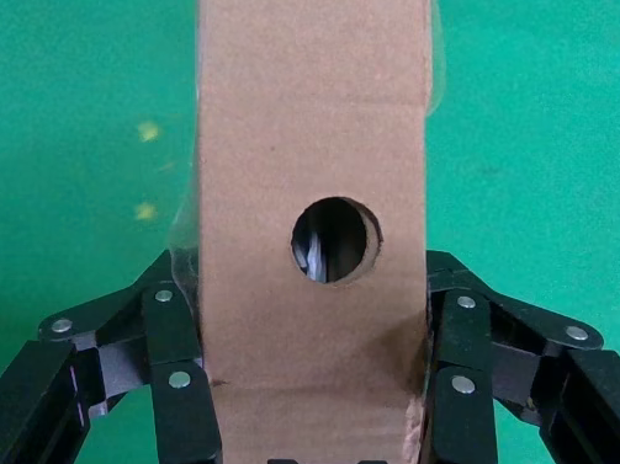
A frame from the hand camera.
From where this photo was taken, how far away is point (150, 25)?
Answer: Approx. 0.404 m.
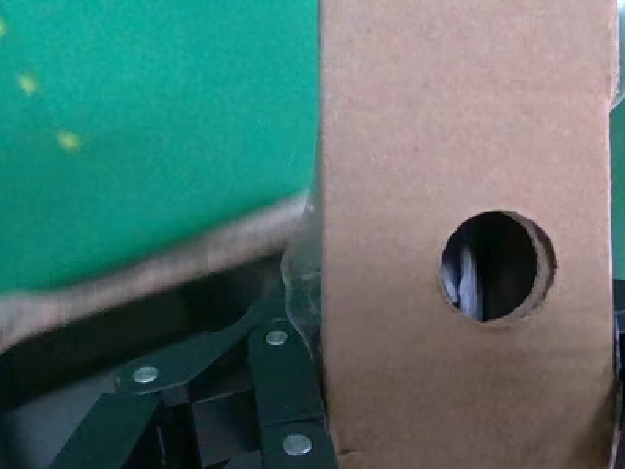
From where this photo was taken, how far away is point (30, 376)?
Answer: Approx. 0.573 m.
